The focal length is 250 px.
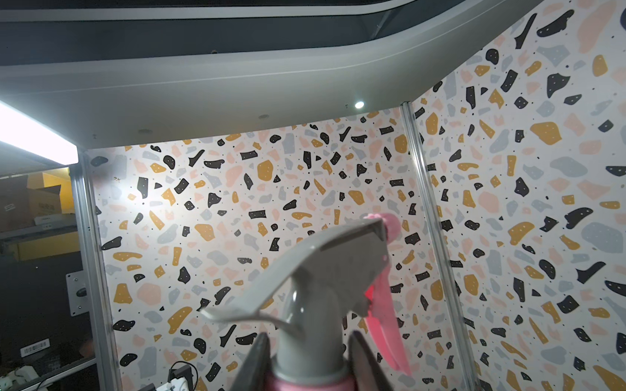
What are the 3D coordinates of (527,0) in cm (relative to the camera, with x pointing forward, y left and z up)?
(52.3, -43.5, 36.9)

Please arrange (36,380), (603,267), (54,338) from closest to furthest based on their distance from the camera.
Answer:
(603,267) < (36,380) < (54,338)

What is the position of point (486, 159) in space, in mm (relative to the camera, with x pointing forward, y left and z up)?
(690, -474, 92)

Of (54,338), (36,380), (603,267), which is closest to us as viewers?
(603,267)

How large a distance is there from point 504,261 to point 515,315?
13.9 cm

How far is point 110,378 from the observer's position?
58.8cm

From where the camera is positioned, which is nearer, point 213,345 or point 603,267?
point 603,267

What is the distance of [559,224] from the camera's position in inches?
21.87

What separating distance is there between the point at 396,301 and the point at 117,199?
896mm

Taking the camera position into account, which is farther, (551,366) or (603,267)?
(551,366)

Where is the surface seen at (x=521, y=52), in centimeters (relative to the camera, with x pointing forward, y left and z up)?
(58.3, -47.4, 30.3)

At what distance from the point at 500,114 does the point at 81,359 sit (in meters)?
1.27

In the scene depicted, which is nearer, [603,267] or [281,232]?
[603,267]

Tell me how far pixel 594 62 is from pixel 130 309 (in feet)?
3.73

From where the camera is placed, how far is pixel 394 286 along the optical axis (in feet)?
2.76

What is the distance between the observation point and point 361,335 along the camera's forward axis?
8.8cm

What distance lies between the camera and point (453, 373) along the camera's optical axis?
835mm

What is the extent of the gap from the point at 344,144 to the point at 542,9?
54.2 centimetres

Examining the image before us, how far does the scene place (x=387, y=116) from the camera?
0.93 metres

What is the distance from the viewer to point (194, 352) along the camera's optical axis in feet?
2.19

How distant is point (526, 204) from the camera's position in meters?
0.61

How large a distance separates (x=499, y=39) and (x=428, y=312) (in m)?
0.77

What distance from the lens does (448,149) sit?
2.635 ft
